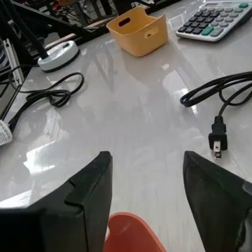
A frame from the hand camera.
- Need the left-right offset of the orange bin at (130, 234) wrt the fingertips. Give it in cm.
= left: 1
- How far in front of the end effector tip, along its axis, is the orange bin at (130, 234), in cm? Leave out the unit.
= 5
